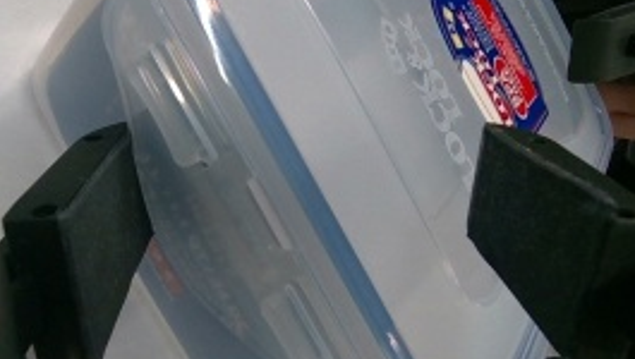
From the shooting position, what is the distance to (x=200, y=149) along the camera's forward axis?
80 mm

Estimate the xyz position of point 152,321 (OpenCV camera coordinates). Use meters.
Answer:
(-0.042, 0.036, 0.128)

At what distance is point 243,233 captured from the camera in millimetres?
83

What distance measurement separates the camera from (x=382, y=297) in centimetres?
8.6

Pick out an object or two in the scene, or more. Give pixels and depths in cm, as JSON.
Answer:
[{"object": "container", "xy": [331, 53], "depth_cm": 9.6}]

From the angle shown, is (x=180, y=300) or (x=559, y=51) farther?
(x=559, y=51)

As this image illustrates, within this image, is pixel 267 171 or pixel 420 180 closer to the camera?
pixel 267 171

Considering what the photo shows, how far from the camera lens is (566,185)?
7.9 centimetres

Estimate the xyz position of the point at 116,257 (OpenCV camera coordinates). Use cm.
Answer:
(-3.3, 1.3, 8.3)

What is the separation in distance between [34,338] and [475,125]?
10.1cm

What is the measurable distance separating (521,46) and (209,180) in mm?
123

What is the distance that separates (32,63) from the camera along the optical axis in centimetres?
12.6

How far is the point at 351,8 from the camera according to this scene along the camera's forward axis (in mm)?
105

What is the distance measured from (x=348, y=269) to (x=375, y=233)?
0.010m

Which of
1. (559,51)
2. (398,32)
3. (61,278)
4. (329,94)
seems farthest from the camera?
(559,51)

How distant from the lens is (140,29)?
79 millimetres

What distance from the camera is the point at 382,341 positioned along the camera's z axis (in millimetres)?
83

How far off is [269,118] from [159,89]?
18mm
